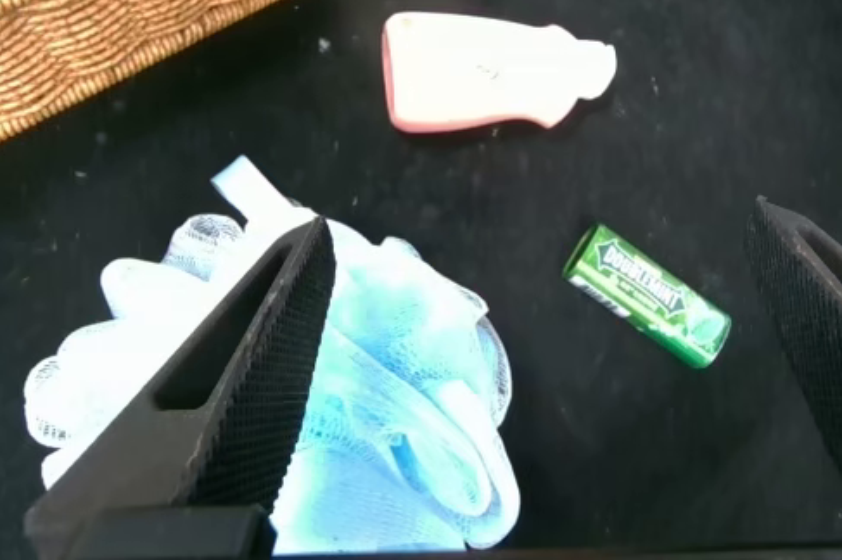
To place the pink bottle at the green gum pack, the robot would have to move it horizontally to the right in the image.
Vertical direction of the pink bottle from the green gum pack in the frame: up
